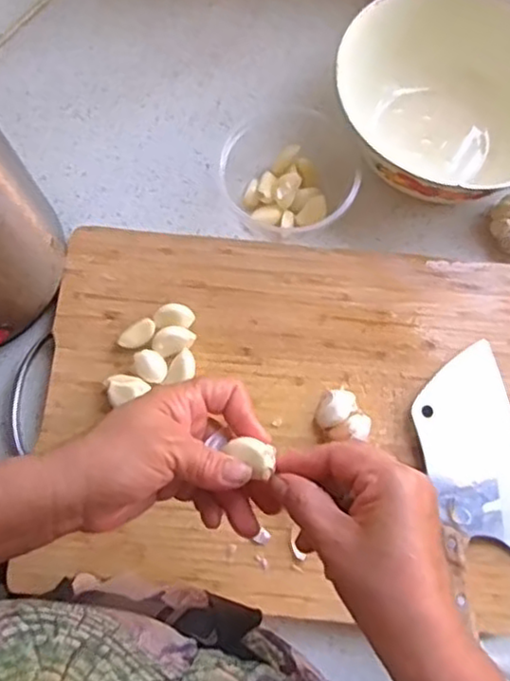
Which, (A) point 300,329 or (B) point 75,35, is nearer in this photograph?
(A) point 300,329

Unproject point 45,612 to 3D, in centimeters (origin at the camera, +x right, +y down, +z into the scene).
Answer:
(-8.3, 10.8, 27.2)

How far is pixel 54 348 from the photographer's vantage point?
54.5 cm

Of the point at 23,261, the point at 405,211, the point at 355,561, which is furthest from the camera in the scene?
the point at 405,211

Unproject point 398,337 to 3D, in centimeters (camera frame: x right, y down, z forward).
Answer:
(11.8, -0.3, 54.4)

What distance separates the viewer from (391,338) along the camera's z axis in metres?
0.544

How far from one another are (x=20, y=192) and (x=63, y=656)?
315 millimetres

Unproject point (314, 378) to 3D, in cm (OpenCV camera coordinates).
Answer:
(4.8, 3.1, 53.7)

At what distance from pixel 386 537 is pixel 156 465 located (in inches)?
4.76

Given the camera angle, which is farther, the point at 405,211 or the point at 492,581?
the point at 405,211

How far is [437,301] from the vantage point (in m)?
0.555

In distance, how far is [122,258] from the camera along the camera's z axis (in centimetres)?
56.7

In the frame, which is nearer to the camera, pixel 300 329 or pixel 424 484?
pixel 424 484

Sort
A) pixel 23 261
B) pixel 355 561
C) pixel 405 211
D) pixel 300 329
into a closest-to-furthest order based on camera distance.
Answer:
1. pixel 355 561
2. pixel 23 261
3. pixel 300 329
4. pixel 405 211

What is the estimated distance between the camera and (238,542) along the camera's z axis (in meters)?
0.501

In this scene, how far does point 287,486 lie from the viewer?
363mm

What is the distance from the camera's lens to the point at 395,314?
55.0 centimetres

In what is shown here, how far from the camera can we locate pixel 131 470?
344 mm

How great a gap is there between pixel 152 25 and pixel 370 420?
0.445 m

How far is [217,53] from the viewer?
2.133ft

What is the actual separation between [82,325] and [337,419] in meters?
0.219

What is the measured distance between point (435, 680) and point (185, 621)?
141 mm

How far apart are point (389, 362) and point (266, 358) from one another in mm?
99
